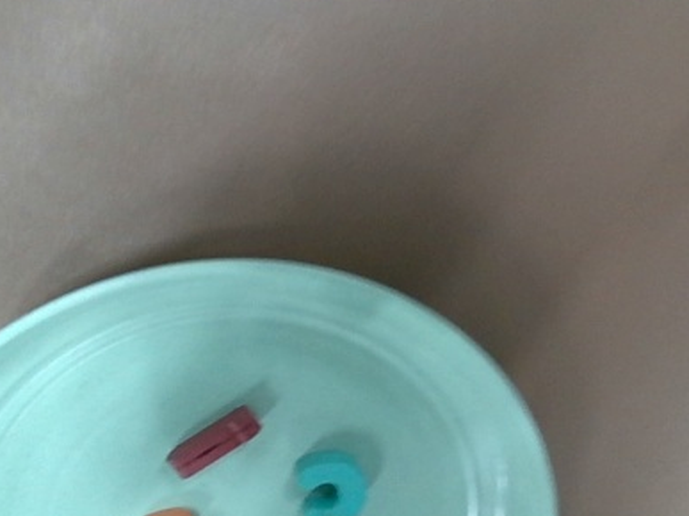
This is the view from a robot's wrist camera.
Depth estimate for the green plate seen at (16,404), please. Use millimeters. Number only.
188
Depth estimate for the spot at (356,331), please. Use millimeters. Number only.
196
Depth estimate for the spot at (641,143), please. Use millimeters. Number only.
214
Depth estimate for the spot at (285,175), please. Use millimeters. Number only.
199
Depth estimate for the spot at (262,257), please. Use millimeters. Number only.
202
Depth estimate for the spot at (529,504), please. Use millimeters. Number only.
209
